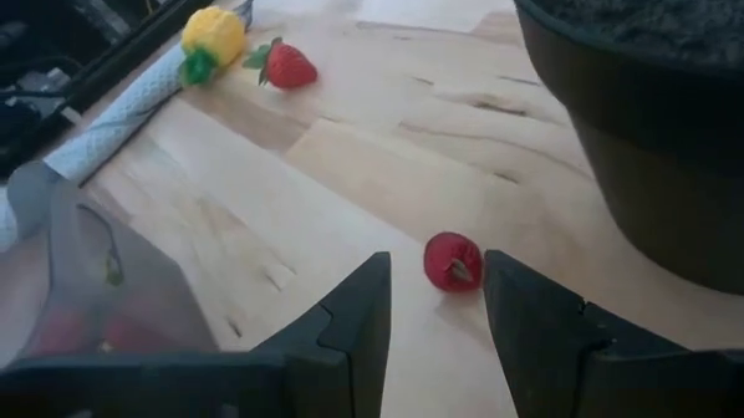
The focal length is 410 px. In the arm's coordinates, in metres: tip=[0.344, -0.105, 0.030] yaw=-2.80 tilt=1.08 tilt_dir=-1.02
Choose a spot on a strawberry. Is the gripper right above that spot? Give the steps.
Strawberry: at (289, 70)
Going straight down, the gripper lands at: (478, 326)
Error right in the image: about -0.107 m
Error up in the image: about 0.193 m
Image right, in the arm's axes = (cos(yaw), sin(yaw)) = (cos(-2.80), sin(-2.80)) = (-0.942, -0.335)
Image up, in the arm's axes = (-sin(yaw), cos(yaw)) = (0.335, -0.942)
Move = error right * image right + error up * image up = -0.107 * (-0.942, -0.335) + 0.193 * (0.335, -0.942) = (0.165, -0.146) m
Goal = tip + move = (0.344, -0.105) + (0.165, -0.146) = (0.509, -0.251) m
Distance to move = sqrt(0.165^2 + (-0.146)^2) = 0.220 m
Lined up (within 0.02 m)? 0.220 >= 0.02, so no
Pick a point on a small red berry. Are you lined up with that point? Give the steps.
Small red berry: at (452, 256)
Going straight down, the gripper lands at: (478, 326)
Error right in the image: about -0.004 m
Error up in the image: about 0.022 m
Image right, in the arm's axes = (cos(yaw), sin(yaw)) = (cos(-2.80), sin(-2.80)) = (-0.942, -0.335)
Image up, in the arm's axes = (-sin(yaw), cos(yaw)) = (0.335, -0.942)
Move = error right * image right + error up * image up = -0.004 * (-0.942, -0.335) + 0.022 * (0.335, -0.942) = (0.011, -0.019) m
Goal = tip + move = (0.344, -0.105) + (0.011, -0.019) = (0.355, -0.124) m
Distance to move = sqrt(0.011^2 + (-0.019)^2) = 0.022 m
Lined up (within 0.02 m)? 0.022 >= 0.02, so no
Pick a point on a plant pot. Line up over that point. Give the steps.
Plant pot: at (687, 126)
Going straight down, the gripper lands at: (478, 326)
Error right in the image: about 0.054 m
Error up in the image: about -0.004 m
Image right, in the arm's axes = (cos(yaw), sin(yaw)) = (cos(-2.80), sin(-2.80)) = (-0.942, -0.335)
Image up, in the arm's axes = (-sin(yaw), cos(yaw)) = (0.335, -0.942)
Move = error right * image right + error up * image up = 0.054 * (-0.942, -0.335) + (-0.004) * (0.335, -0.942) = (-0.052, -0.014) m
Goal = tip + move = (0.344, -0.105) + (-0.052, -0.014) = (0.292, -0.119) m
Distance to move = sqrt((-0.052)^2 + (-0.014)^2) = 0.054 m
Lined up before moving (within 0.02 m)? 0.054 >= 0.02, so no
